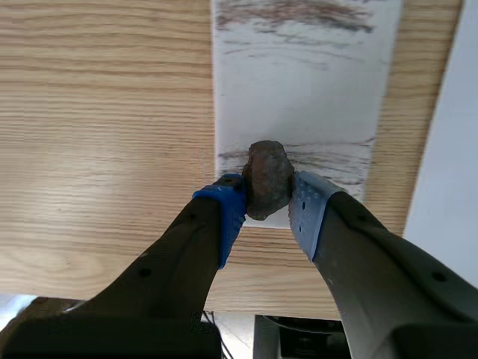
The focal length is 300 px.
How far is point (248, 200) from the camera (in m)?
0.132
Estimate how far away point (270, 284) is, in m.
0.156
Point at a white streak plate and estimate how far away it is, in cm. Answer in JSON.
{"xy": [301, 90], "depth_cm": 10.2}
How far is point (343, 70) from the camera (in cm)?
9.8
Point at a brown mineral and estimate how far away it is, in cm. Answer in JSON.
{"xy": [267, 179], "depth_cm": 12.4}
